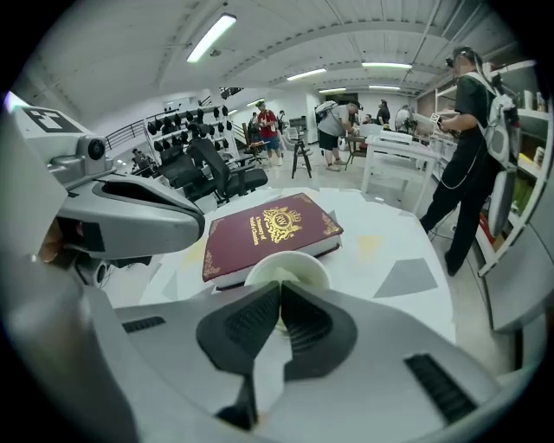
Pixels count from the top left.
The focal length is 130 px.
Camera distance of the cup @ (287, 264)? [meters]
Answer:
Approx. 0.13 m.
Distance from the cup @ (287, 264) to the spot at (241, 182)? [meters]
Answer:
Approx. 1.25 m.
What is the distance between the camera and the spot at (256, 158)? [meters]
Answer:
Approx. 4.03 m.
